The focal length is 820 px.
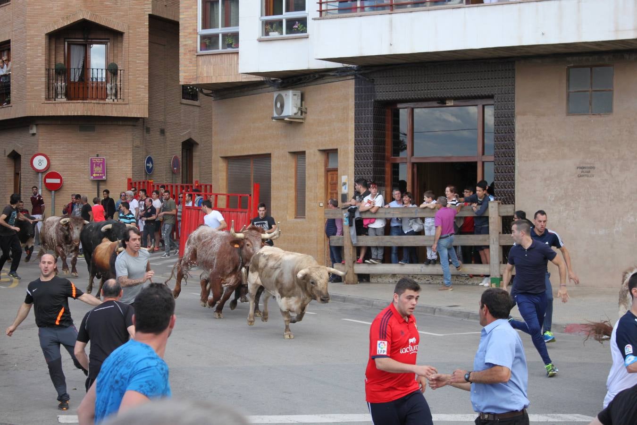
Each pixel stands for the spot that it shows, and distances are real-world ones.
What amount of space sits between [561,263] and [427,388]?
2.50 meters

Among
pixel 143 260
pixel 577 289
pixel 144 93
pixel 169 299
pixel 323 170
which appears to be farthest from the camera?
pixel 144 93

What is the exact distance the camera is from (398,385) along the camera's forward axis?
19.9ft

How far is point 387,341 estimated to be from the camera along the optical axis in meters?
6.03

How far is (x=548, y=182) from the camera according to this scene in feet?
59.5

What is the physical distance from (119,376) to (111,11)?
102 ft

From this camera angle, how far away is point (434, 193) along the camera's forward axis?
67.1ft

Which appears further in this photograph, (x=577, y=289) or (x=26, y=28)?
(x=26, y=28)

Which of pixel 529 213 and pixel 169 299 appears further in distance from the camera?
pixel 529 213

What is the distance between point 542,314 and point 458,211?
24.3 feet

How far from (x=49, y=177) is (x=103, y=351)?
24859 millimetres

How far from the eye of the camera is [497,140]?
18.5m

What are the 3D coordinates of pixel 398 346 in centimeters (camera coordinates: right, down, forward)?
(60, 99, 611)

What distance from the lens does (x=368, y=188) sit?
64.1 ft

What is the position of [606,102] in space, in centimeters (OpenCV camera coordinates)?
(614, -234, 1758)

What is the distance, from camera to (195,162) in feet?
122

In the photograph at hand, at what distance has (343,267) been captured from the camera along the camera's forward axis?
1933cm

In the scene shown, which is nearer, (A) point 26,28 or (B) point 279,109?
(B) point 279,109

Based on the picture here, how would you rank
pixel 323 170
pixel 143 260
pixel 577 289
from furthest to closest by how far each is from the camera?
pixel 323 170 > pixel 577 289 > pixel 143 260

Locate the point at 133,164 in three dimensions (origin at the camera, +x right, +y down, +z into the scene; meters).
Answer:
(-7.50, -1.94, 33.38)

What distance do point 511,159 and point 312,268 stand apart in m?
7.97

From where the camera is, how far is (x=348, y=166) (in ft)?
68.1

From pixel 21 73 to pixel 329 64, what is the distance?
59.2ft
